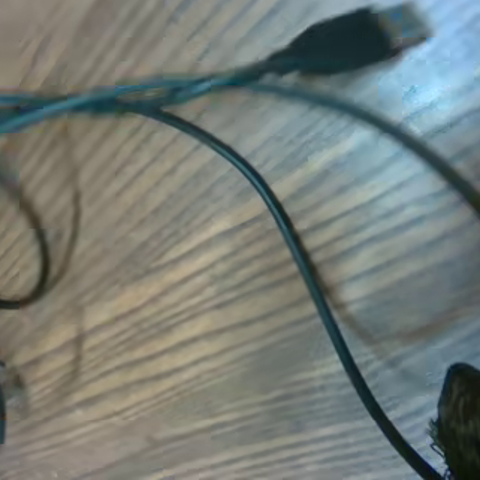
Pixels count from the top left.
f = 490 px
From the hand's current position, the black plug at x=352, y=41 is to the right.
The forward distance from the fingertips along the gripper's axis to the black plug at x=352, y=41 is 100 mm.
In my own camera frame, to point at the black plug at x=352, y=41 I have to go up.
